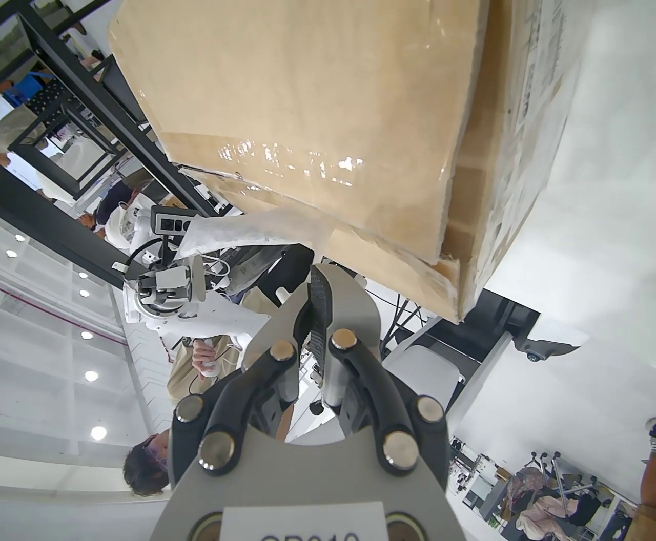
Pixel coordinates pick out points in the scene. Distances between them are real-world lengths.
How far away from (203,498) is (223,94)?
16.5cm

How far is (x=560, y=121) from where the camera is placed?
0.490ft

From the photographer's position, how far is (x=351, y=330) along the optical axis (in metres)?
0.091

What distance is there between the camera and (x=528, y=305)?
0.355 m

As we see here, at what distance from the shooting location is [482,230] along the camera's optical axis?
108 millimetres

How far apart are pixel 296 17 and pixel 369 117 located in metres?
0.039

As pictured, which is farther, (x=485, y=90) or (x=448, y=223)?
(x=448, y=223)

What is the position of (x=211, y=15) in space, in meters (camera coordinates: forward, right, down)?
(0.095, -0.047, -0.109)

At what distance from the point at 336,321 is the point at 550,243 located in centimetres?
30.6

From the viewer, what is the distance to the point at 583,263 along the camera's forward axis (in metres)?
0.252

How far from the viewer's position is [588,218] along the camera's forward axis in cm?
21.5

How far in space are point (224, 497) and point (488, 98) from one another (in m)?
0.120

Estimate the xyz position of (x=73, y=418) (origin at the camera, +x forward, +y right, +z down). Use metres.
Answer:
(3.143, -3.424, 2.035)

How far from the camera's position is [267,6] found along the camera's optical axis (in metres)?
0.075

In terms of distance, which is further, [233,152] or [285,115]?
[233,152]

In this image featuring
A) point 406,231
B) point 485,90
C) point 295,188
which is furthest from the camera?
point 295,188

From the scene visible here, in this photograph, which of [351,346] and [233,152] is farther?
[233,152]

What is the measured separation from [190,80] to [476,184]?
0.170m

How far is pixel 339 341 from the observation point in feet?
0.272

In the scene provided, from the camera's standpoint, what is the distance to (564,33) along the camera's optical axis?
8.2 cm

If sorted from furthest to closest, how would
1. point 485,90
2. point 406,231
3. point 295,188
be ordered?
point 295,188 > point 406,231 > point 485,90

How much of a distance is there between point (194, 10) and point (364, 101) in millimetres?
99

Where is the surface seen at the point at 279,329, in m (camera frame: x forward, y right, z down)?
(0.096, -0.017, 0.023)
